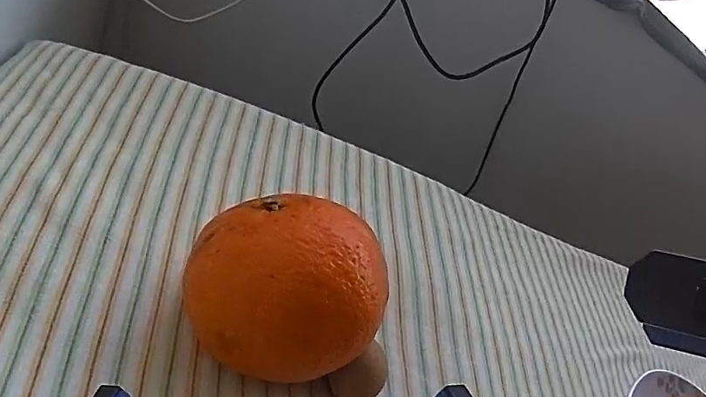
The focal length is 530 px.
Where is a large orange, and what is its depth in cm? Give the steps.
Pixel: (286, 283)
Endpoints: (183, 288), (387, 288)
Size in pixels = 387 - 183 = 204 px
Actual size ≈ 6.8 cm
Distance from the camera = focal length · actual size / size in pixels = 530 · 6.8 / 204 = 17.7 cm
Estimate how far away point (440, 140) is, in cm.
52.6
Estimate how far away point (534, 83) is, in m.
0.47
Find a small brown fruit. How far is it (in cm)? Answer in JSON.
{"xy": [363, 377], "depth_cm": 19.3}
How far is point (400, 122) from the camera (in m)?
0.51
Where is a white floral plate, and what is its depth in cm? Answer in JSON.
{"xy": [657, 385], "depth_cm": 24.3}
